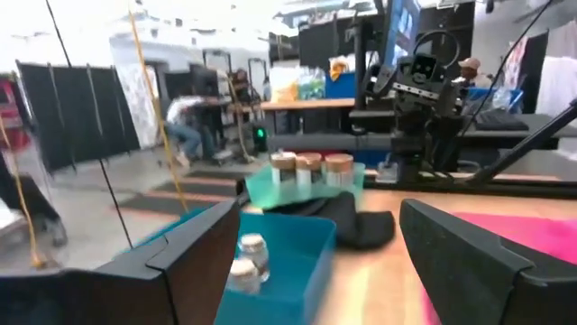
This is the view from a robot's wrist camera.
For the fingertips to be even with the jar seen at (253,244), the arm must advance 244 mm.
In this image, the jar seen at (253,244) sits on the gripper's left.
